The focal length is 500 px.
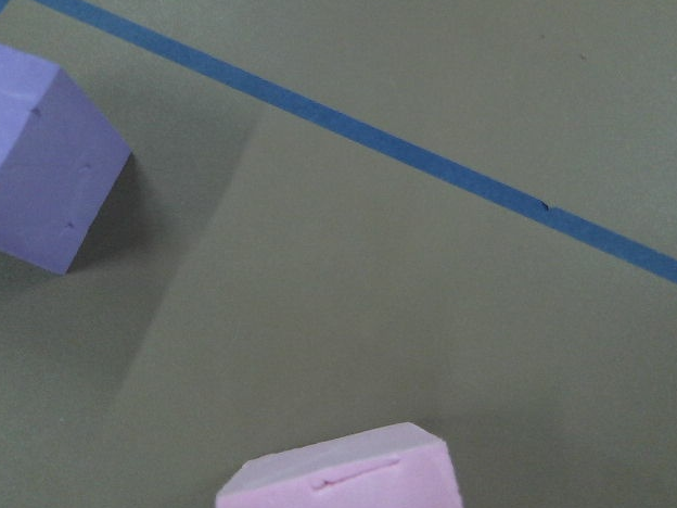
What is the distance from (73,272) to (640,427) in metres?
0.234

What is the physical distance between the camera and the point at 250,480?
0.143m

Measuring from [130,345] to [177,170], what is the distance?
0.247ft

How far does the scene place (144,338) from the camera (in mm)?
200

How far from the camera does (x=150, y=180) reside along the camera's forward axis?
0.215 m

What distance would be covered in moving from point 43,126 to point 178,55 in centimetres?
8.7

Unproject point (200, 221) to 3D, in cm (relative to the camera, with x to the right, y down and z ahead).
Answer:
(-5.8, -1.3, 21.1)

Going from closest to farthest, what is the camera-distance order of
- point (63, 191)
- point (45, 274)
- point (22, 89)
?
point (22, 89)
point (63, 191)
point (45, 274)

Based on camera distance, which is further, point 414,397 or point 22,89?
point 414,397

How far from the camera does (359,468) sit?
13.1 centimetres

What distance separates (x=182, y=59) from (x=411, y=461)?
0.195m

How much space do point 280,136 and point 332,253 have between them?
0.189ft

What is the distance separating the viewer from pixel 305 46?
0.232 metres

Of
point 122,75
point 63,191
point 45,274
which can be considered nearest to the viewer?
point 63,191

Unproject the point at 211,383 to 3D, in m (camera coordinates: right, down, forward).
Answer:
(-0.050, 0.050, 0.196)

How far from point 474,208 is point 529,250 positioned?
0.094 ft

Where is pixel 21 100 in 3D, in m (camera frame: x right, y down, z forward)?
(-0.098, -0.047, 0.155)

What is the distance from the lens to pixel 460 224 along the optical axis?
21.3 centimetres

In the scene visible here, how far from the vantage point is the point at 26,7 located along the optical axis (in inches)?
9.20

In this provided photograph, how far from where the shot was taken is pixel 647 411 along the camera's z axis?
0.646ft

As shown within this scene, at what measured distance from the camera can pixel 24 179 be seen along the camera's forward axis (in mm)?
160

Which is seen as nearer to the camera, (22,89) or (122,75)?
(22,89)

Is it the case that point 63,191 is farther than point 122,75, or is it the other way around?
point 122,75
